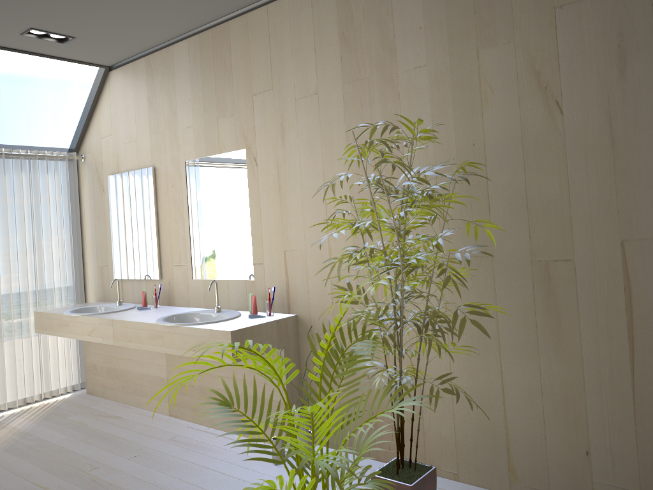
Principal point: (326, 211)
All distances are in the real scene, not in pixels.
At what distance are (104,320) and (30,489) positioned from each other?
1.13 meters

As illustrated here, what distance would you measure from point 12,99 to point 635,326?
14.8 meters

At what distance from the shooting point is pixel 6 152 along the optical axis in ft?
14.9

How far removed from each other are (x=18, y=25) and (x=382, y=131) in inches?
109

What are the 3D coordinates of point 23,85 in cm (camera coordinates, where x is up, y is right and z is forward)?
(306, -741, 1380)

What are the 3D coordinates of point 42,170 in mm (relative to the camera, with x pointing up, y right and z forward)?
(344, -2415, 4799)

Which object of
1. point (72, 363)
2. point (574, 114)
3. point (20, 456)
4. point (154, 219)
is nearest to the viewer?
point (574, 114)

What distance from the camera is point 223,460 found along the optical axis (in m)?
3.24

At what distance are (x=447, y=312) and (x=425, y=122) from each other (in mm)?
965

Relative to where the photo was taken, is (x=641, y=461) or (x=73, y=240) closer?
(x=641, y=461)

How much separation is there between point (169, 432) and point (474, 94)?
2.89 metres

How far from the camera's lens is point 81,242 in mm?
4970

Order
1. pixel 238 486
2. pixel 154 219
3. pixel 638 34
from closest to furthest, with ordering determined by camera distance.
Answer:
pixel 638 34 < pixel 238 486 < pixel 154 219

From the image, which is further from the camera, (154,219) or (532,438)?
(154,219)

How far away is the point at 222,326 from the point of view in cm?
320

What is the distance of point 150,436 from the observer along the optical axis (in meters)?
3.72

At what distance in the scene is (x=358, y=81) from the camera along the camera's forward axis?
10.2 feet

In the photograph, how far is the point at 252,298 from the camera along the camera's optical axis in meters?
3.50

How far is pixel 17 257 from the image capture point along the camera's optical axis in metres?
4.57

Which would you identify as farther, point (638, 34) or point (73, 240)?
point (73, 240)

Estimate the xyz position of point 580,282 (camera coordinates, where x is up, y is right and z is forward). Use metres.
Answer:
(-0.31, 1.08, 2.41)

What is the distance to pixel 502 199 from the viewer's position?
8.59 ft

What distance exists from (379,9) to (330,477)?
2.48m
